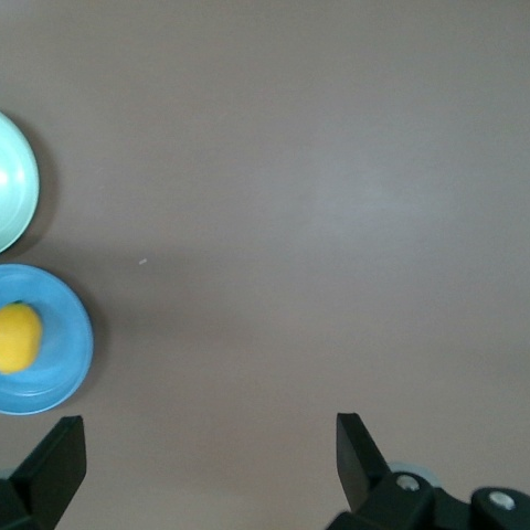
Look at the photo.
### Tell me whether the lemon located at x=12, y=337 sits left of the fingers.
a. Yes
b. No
a

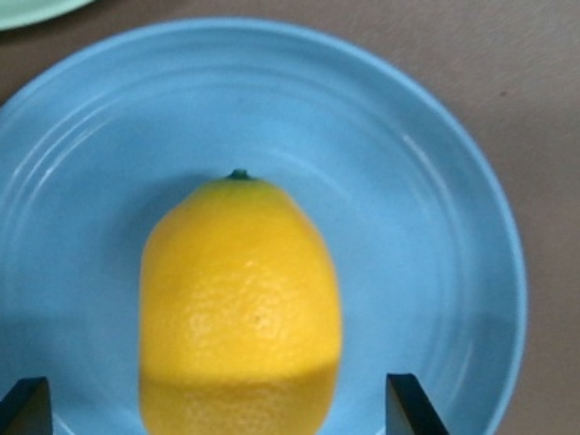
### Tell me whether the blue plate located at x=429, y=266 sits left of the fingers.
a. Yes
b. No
b

